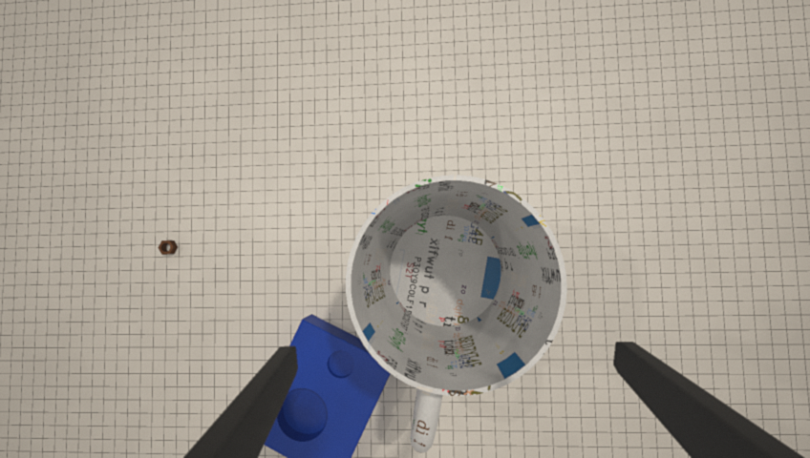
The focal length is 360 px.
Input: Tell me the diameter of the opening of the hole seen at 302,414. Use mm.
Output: Around 32 millimeters.
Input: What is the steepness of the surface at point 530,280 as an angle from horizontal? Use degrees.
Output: Around 88 degrees.
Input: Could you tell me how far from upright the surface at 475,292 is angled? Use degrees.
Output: Around 90 degrees.
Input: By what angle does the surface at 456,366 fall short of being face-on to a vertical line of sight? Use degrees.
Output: Around 89 degrees.
